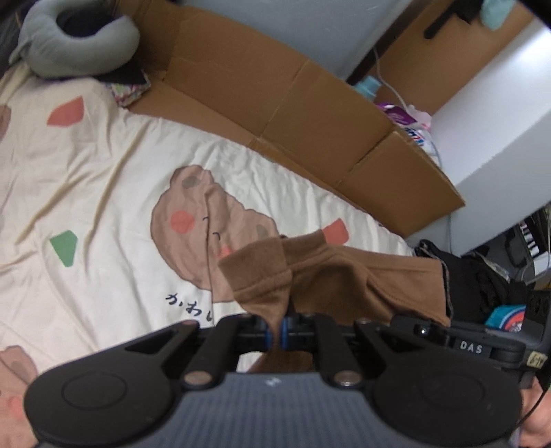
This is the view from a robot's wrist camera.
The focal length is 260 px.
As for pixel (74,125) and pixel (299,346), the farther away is pixel (74,125).
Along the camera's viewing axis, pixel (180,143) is 407 millimetres out.
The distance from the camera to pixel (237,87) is 483 millimetres.
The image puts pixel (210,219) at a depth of 377 millimetres.
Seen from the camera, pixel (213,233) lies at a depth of 370 millimetres.
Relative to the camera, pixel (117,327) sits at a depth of 256 millimetres.
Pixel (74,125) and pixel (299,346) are 471 millimetres apart.
